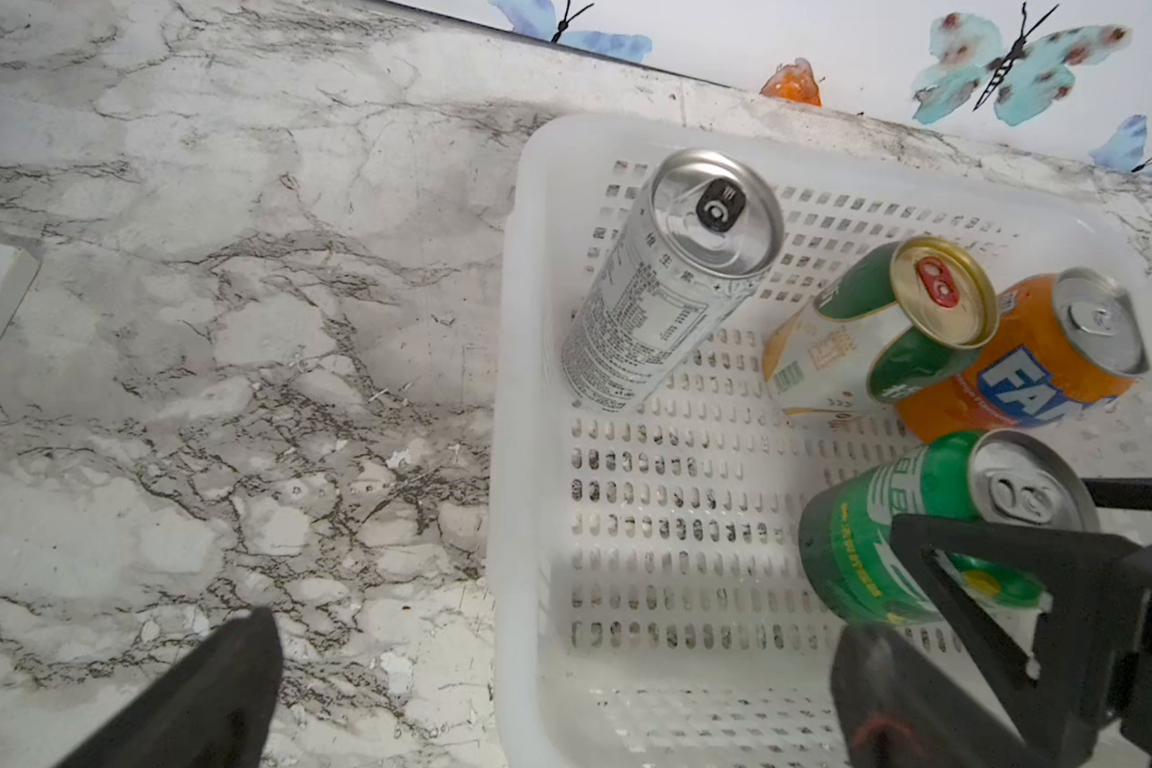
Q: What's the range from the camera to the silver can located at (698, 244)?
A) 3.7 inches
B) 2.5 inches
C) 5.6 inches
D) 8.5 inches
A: D
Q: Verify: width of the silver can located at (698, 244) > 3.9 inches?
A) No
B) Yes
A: A
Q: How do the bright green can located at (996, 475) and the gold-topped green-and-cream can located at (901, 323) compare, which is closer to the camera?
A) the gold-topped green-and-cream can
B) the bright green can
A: B
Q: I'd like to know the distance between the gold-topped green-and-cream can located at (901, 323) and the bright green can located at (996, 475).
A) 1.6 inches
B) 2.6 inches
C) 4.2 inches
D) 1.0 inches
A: B
